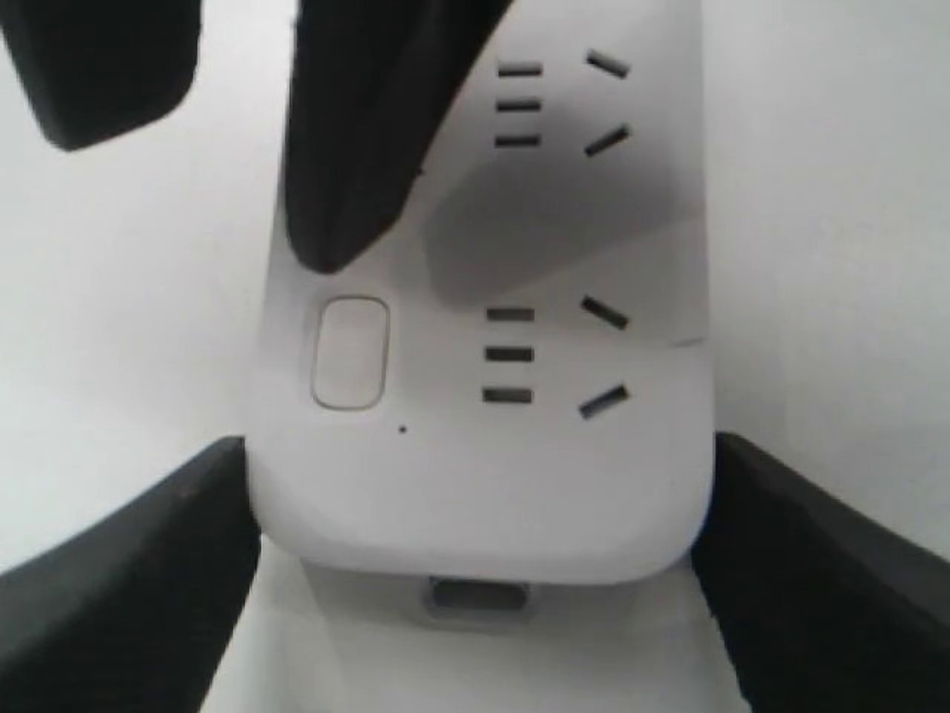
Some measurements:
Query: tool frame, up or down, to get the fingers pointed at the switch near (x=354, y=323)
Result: up
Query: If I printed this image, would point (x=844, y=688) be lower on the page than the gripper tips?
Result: yes
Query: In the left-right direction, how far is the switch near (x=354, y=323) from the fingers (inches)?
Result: left: 0.8 in
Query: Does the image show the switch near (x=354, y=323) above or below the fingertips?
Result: above
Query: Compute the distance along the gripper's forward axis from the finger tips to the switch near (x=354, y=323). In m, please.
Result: 0.009 m
